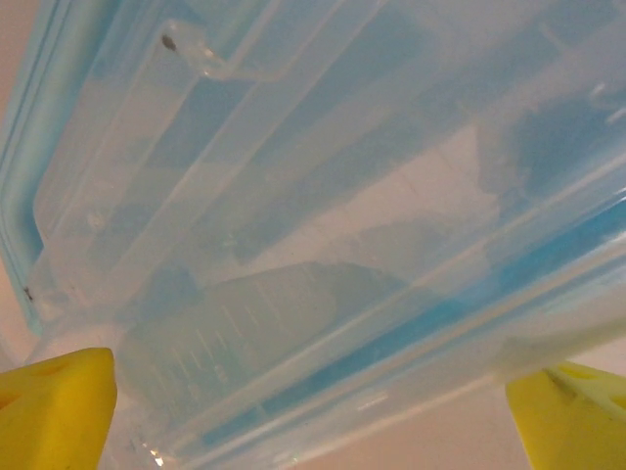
Q: Tell me: the point at 484,420 or the point at 385,433, which is nearer the camera? Return JSON.
A: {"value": "point at 484,420"}
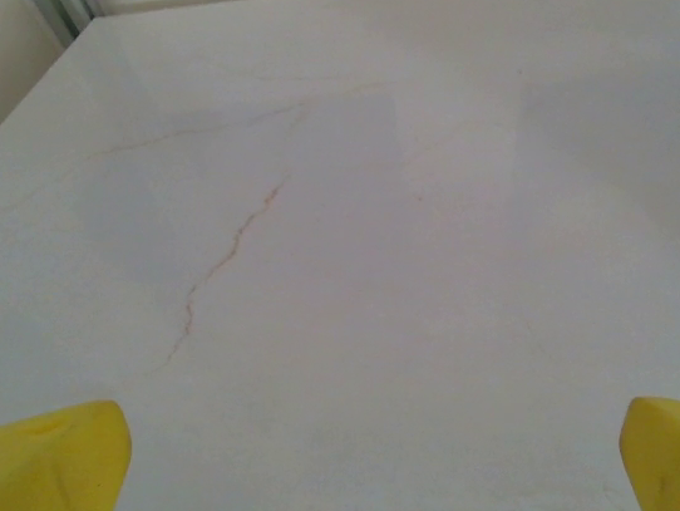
Q: Tell me: the point at 272,354 or the point at 231,237, which is nearer the camera? Return JSON.
A: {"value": "point at 272,354"}
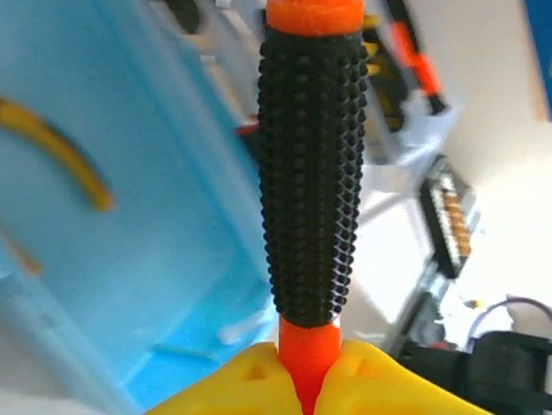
Q: Tell me: the point at 185,36 or the point at 455,76, which is nearer the camera? Return JSON.
A: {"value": "point at 185,36"}
